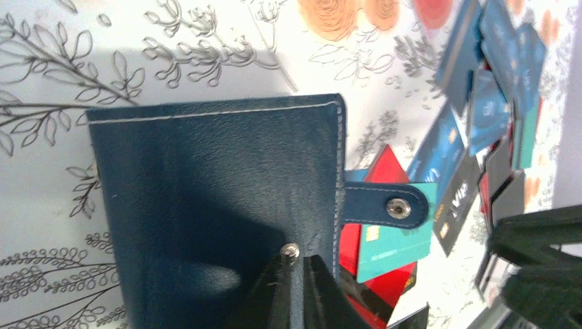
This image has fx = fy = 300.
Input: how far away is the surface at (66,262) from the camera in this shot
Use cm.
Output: Looks like 8.3 centimeters.
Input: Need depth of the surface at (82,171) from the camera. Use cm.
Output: Roughly 8.3 centimeters from the viewpoint.
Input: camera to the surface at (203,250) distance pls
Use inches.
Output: Roughly 3.2 inches.
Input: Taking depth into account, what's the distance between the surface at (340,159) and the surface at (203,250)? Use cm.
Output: roughly 5.1 centimeters
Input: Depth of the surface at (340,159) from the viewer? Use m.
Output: It's roughly 0.099 meters from the lens.
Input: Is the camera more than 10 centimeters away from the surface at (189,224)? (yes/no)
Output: no
